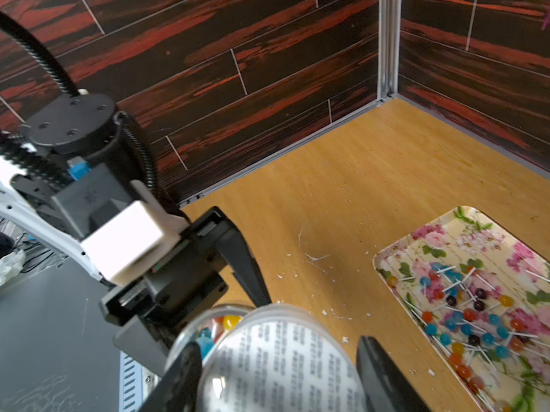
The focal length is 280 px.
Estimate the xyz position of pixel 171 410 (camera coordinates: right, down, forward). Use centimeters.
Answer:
(-2.6, 4.8, 7.1)

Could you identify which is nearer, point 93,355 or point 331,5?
point 93,355

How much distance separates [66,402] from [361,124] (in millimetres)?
846

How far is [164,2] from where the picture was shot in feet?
1.75

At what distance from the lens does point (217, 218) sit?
0.21 m

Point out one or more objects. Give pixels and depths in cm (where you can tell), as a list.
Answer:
- flowered tray (470, 232): 47.9 cm
- clear lid (283, 380)

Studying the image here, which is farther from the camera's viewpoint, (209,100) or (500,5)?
(209,100)

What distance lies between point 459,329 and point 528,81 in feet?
1.38

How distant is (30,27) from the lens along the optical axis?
1.584ft

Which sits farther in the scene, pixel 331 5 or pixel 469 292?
pixel 331 5

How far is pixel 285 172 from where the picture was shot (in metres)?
0.71

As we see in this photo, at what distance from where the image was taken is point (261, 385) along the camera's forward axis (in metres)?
0.08

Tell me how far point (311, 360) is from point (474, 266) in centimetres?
46.2

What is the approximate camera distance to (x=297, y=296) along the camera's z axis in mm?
496

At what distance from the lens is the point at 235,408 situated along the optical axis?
0.08 m

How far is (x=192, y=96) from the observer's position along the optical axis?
2.158ft

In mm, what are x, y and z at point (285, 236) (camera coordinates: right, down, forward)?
(22, 60, 587)

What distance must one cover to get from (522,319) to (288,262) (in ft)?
1.16
